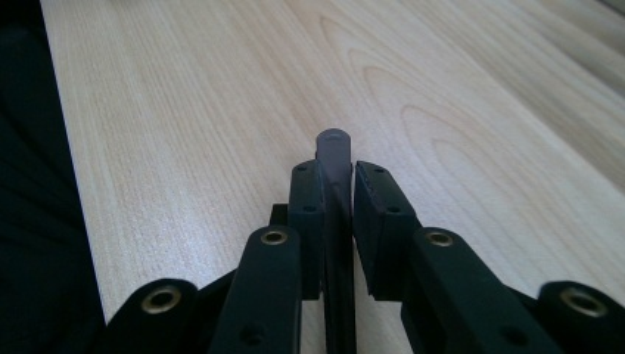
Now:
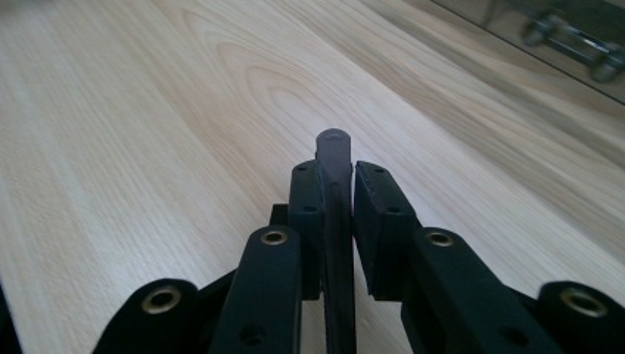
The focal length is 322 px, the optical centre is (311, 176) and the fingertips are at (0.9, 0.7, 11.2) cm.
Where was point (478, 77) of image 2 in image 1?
out of view
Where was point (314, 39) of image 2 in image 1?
[483, 77]
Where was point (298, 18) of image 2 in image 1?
[463, 47]
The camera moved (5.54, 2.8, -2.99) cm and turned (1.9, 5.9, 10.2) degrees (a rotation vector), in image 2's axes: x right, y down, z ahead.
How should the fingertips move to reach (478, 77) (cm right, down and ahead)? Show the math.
Match in image 1: out of view, so can't triangulate
Estimated depth ~ 16.8 cm
Right of the camera = (x - centre x) * depth / focal length = (478 - 311) * 16.8 / 322 = 8.7 cm
Down from the camera = (y - centre y) * depth / focal length = (77 - 176) * 16.8 / 322 = -5.2 cm
From the fingertips = (right, down, depth) - fingertips = (8.7, -5.2, 16.8) - (0.9, 0.7, 11.2) = (7.8, -5.9, 5.6) cm
Between the fingers? no
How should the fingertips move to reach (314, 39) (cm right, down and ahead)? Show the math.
Match in image 1: (483, 77)
Lens distortion: small
Corrected for the turn = (483, 77) rotated by (-1.9, -5.9, -10.2) degrees = (423, 68)
Disparity in x = 423 - 314 = 109 px
Pixels from centre = 423 - 311 = 112 px
Depth = (focal length * move right - pixels from centre * move ahead) / disparity = (322 * 5.54 - 112 * (-2.99)) / 109 = (1783.88 - (-334.88)) / 109 = 2118.76 / 109 = 19.4 cm
Right of the camera = (x - centre x) * depth / focal length = (314 - 311) * 19.4 / 322 = 0.2 cm
Down from the camera = (y - centre y) * depth / focal length = (39 - 176) * 19.4 / 322 = -8.3 cm
From the fingertips = (right, down, depth) - fingertips = (0.2, -8.3, 19.4) - (0.9, 0.7, 11.2) = (-0.7, -9.0, 8.2) cm
Between the fingers? no
